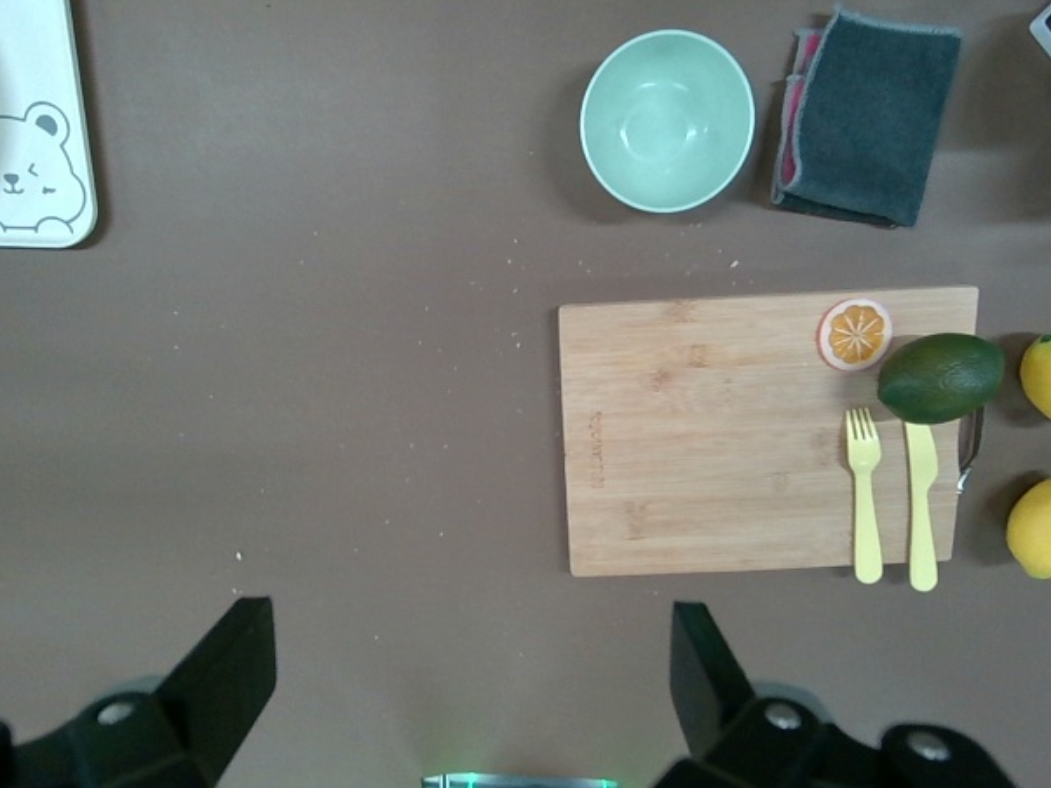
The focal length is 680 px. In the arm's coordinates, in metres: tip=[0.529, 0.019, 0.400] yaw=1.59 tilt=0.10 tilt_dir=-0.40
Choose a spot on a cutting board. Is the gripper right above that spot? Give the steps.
Cutting board: pixel (703, 405)
Where the gripper would land: (526, 342)
Gap right in the picture ≈ 0.144 m
Gap up in the picture ≈ -0.050 m
Picture right, in the arm's axes = (cos(yaw), sin(yaw)) = (cos(1.59), sin(1.59)) = (-0.019, 1.000)
Picture up, in the arm's axes = (-sin(yaw), cos(yaw)) = (-1.000, -0.019)
Move = gap right × picture right + gap up × picture up = 0.144 × (-0.019, 1.000) + (-0.050) × (-1.000, -0.019) = (0.047, 0.145) m
New position = tip + move = (0.529, 0.019) + (0.047, 0.145) = (0.576, 0.164) m
Length of the move = √(0.047² + 0.145²) = 0.152 m
Lined up (within 0.02 m)? 0.152 ≥ 0.02, so no
